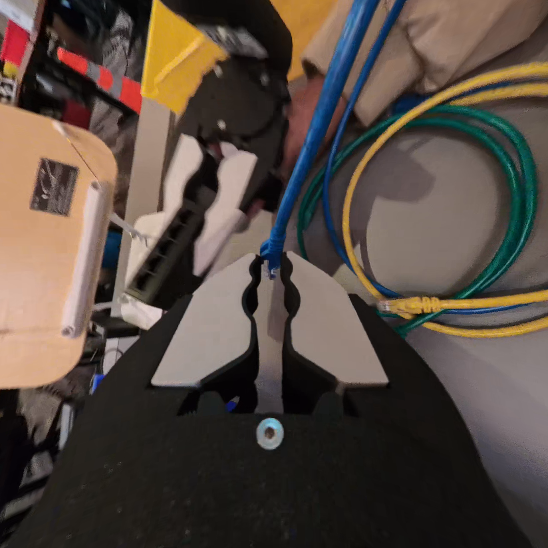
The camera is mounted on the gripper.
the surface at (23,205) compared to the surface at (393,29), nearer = The surface at (393,29)
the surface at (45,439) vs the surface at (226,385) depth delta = 206.3 centimeters
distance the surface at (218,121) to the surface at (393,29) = 14.2 centimeters
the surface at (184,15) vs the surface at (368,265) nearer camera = The surface at (184,15)
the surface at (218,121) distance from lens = 17.1 centimeters
